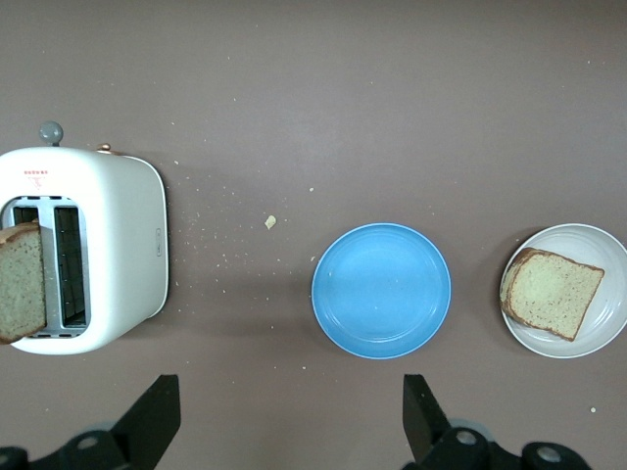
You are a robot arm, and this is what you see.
depth from camera for the white toaster Answer: 401 millimetres, roughly.
Can you tell how far the surface at column 574, row 133 is from the camera? Answer: 540 millimetres, roughly.
Find a beige plate. Give the pixel, then the depth in mm. Answer: column 607, row 248, 549 millimetres
Can you tell how far the blue plate is from the camera? Answer: It's roughly 556 millimetres from the lens.
